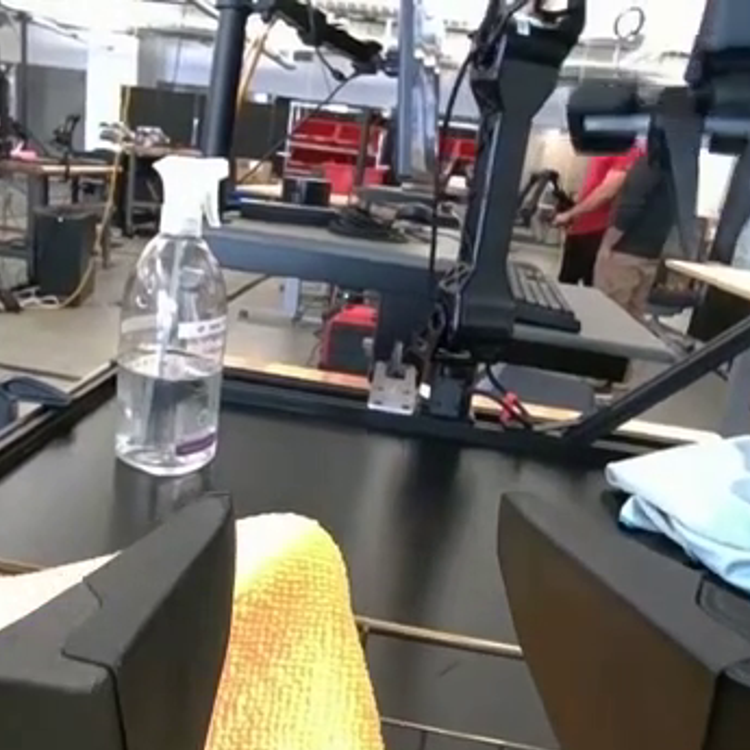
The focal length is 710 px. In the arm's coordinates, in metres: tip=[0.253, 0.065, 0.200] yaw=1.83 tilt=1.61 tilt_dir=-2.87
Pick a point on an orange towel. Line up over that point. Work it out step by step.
Orange towel: pixel (290, 653)
Where the gripper would land: below the image
Error right in the image ≈ -0.009 m
Error up in the image ≈ 0.019 m
Image right, in the arm's axes = (cos(yaw), sin(yaw)) = (cos(1.83), sin(1.83)) = (-0.256, 0.967)
Image up, in the arm's axes = (-sin(yaw), cos(yaw)) = (-0.967, -0.256)
Move = error right * image right + error up * image up = -0.009 * (-0.256, 0.967) + 0.019 * (-0.967, -0.256) = (-0.016, -0.014) m
Goal = tip + move = (0.253, 0.065) + (-0.016, -0.014) = (0.237, 0.051) m
Length of the move = sqrt((-0.016)^2 + (-0.014)^2) = 0.021 m
Lined up already (within 0.02 m)? 0.021 >= 0.02, so no
